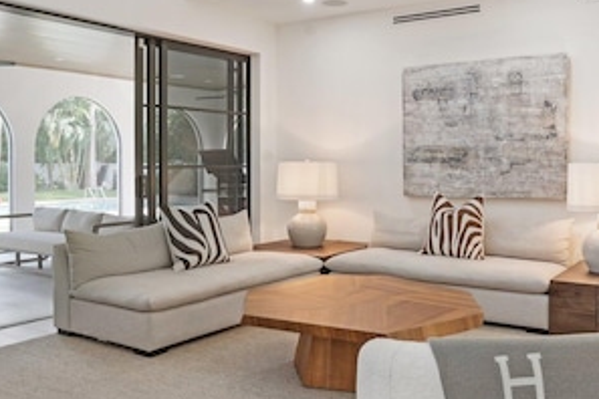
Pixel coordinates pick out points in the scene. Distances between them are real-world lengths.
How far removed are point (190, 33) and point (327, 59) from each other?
4.48 feet

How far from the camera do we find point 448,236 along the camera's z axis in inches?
194

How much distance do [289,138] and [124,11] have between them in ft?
6.96

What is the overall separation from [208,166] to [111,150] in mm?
5289

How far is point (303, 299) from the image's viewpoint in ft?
11.5

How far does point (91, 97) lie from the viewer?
1009cm

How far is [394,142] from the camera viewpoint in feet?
19.0

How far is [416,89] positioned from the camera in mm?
5554

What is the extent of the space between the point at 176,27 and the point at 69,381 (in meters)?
3.06

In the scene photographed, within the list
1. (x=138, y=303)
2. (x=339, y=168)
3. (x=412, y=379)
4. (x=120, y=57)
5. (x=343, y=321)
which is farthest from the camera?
(x=120, y=57)

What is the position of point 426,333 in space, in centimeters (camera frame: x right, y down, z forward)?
(59, 61, 291)

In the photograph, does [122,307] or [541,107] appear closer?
[122,307]

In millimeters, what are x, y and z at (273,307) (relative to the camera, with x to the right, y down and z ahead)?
(-126, 555, 3350)

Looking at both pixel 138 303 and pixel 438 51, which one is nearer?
pixel 138 303

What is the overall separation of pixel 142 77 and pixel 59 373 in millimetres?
2562

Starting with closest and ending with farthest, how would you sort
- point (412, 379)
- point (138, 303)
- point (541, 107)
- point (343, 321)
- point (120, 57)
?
point (412, 379), point (343, 321), point (138, 303), point (541, 107), point (120, 57)

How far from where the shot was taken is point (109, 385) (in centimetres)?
349

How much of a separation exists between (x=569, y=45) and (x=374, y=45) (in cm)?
178

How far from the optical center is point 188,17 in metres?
5.53

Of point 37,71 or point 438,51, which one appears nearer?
point 438,51

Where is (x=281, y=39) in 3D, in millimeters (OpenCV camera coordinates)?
(-170, -1638, 6478)

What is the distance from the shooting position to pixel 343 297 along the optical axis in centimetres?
355

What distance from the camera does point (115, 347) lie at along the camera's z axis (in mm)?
4218
